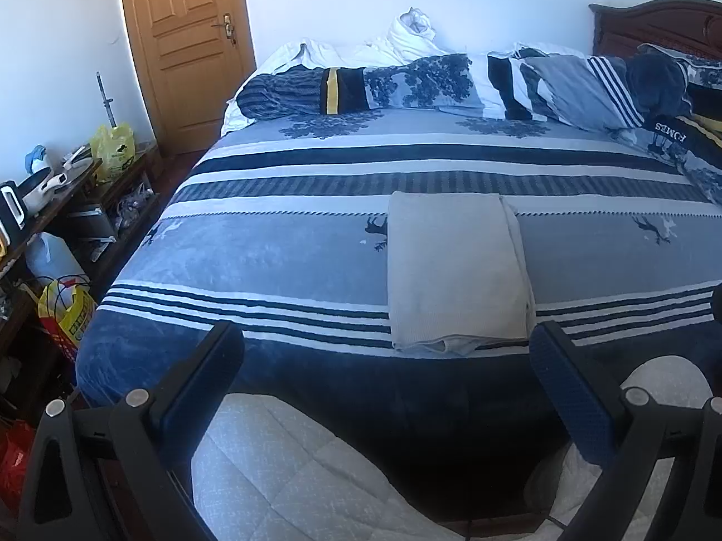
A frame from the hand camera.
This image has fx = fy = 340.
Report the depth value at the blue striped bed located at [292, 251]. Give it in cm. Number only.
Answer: 62.9
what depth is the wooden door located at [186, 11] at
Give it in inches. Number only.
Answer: 66.4
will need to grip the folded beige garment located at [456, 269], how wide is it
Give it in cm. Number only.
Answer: 22.0
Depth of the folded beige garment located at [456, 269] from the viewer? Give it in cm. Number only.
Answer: 51.7
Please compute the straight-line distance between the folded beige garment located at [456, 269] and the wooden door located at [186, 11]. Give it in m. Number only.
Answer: 2.390
